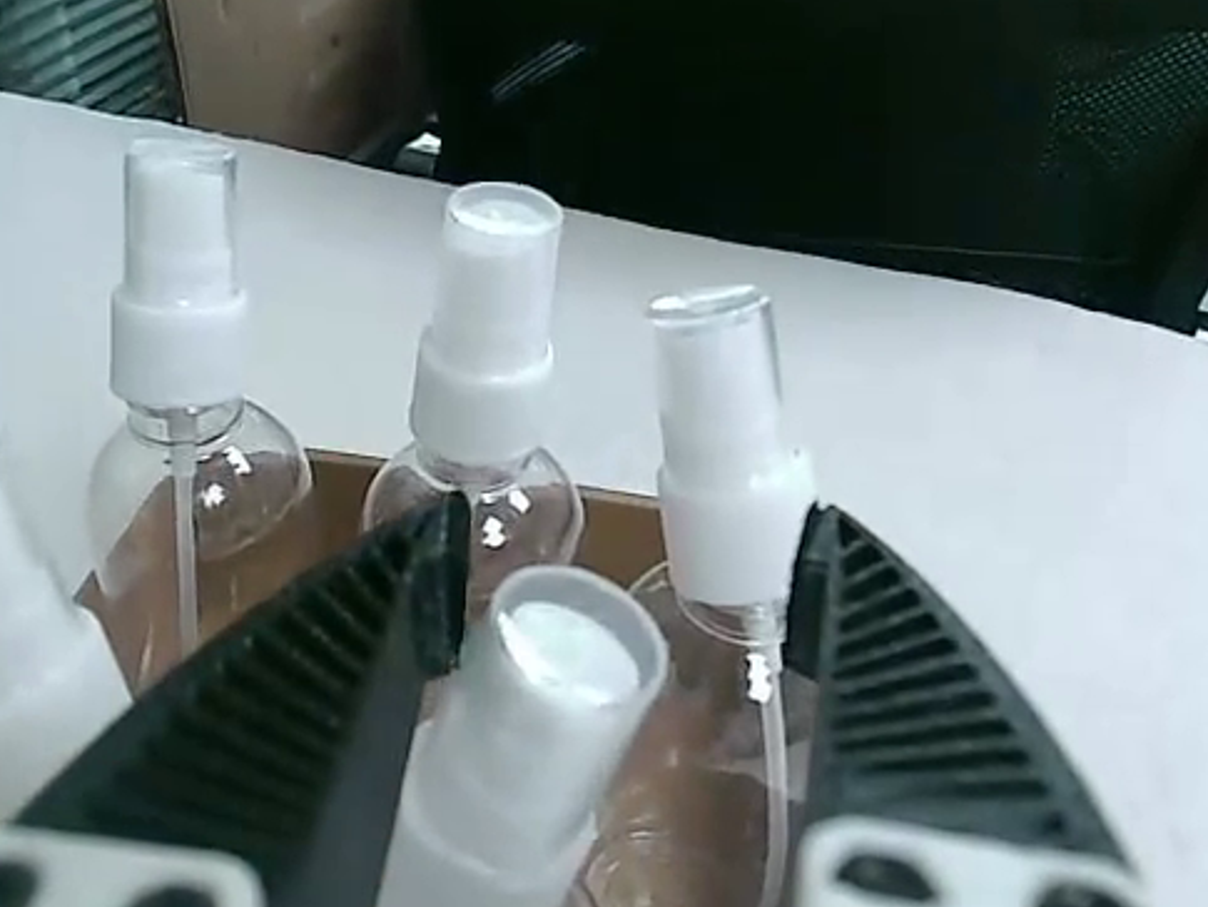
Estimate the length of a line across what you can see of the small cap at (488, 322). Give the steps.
Physical size ≈ 1.8 cm
Opposite edges: (432, 314), (548, 332)
Size in pixels = sqrt((548 - 432)^2 + (332 - 314)^2) = 117 px
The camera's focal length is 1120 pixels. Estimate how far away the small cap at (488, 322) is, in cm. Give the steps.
Distance from the camera = focal length * physical size / size in pixels = 1120 * 1.8 / 117 = 17.2 cm
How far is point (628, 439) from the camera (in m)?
0.36
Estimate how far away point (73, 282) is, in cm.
41.1
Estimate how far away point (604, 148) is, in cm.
62.6
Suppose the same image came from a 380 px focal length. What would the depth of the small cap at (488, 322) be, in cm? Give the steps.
Distance from the camera = focal length * physical size / size in pixels = 380 * 1.8 / 117 = 5.8 cm
